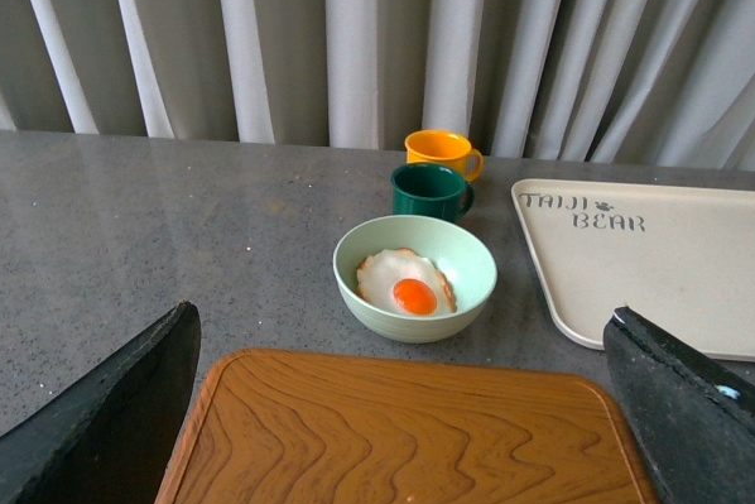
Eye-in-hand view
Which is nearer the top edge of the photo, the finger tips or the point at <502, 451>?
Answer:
The finger tips are nearer the top of the photo than the point at <502, 451>.
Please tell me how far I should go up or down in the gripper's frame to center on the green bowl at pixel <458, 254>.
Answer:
It's 18.0cm down.
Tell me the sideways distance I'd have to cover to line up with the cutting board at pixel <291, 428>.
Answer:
It's 4.7cm left.
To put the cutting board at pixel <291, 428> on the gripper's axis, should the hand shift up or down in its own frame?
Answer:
Move the gripper down.
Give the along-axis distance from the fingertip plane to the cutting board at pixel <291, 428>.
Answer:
13.0cm from the fingertips.
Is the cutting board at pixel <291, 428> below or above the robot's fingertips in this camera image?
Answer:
The cutting board at pixel <291, 428> appears below the robot's fingertips in the camera image.
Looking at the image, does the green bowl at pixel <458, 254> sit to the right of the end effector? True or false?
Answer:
True.
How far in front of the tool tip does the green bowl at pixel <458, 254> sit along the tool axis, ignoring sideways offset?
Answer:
Looks like 28.5cm.
